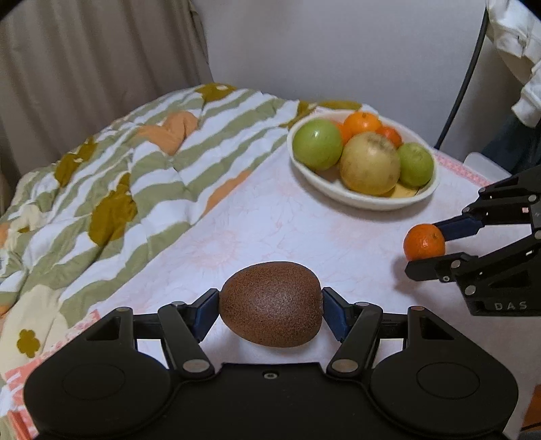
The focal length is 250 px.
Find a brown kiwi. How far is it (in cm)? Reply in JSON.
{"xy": [271, 303], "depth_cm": 12.8}
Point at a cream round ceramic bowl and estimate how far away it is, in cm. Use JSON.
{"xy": [331, 187], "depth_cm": 24.1}
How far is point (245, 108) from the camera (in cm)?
77.8
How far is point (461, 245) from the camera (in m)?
0.23
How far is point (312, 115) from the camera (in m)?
0.33
